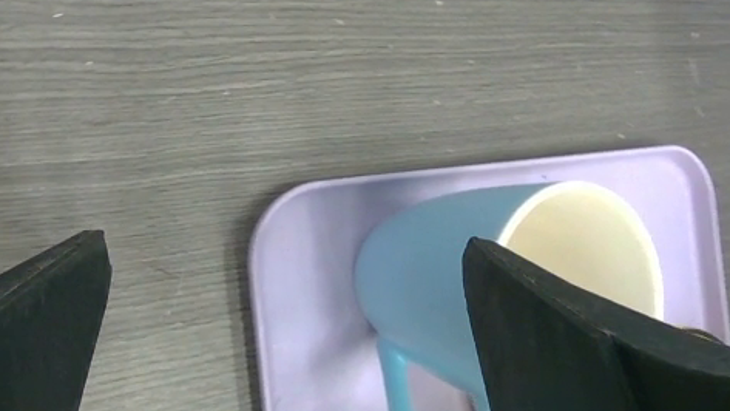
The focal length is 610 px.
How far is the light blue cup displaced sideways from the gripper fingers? Right: 10.7 centimeters.
